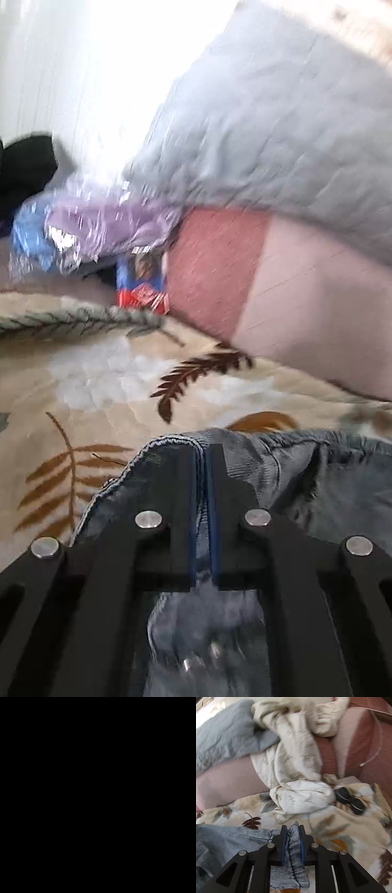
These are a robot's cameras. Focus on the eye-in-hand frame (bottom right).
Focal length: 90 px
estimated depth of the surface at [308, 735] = 8.7in
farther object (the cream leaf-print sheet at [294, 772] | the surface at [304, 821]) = the cream leaf-print sheet at [294, 772]
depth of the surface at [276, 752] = 10.2in
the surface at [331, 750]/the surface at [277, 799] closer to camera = the surface at [277, 799]
